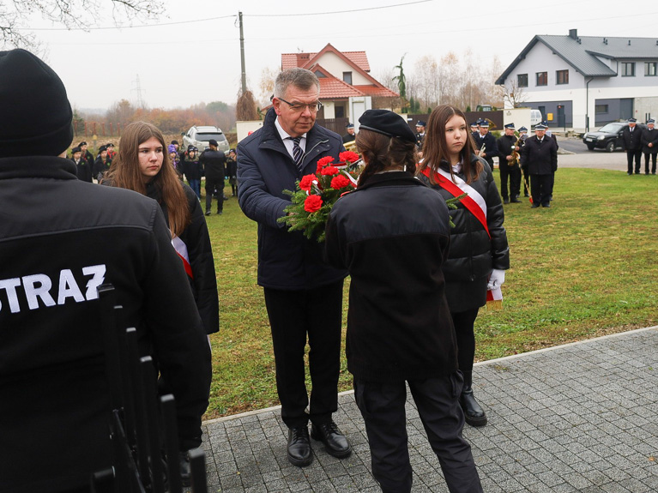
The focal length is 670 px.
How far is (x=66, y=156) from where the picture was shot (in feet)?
6.51

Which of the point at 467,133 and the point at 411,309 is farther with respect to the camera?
the point at 467,133

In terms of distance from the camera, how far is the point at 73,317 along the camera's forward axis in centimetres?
179

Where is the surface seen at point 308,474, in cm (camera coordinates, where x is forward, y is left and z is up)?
(392, 12, -134)

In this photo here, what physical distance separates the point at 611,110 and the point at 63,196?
6887 centimetres

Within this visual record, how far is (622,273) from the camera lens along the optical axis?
8.57 metres

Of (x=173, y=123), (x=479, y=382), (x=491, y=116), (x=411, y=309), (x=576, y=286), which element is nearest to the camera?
(x=411, y=309)

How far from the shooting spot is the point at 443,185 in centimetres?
429

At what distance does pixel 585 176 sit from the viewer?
23.3 m

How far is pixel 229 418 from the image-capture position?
4.67m

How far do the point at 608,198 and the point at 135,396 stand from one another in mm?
17303

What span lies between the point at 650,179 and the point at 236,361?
62.3 ft

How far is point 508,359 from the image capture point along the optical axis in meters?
5.57

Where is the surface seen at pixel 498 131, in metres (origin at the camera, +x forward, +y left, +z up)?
(35.69, -9.10, 6.16)

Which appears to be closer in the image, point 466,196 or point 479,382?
point 466,196

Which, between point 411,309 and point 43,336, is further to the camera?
point 411,309

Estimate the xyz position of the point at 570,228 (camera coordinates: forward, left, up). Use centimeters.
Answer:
(1257, -455, 34)

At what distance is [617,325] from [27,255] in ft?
19.4

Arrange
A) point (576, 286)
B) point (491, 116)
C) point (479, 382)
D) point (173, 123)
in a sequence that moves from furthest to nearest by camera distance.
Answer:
point (173, 123) > point (491, 116) > point (576, 286) > point (479, 382)

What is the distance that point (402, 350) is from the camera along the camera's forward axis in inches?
123

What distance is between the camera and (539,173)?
15.8 metres

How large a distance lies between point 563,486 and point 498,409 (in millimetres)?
1028

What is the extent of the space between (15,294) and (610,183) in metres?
21.3
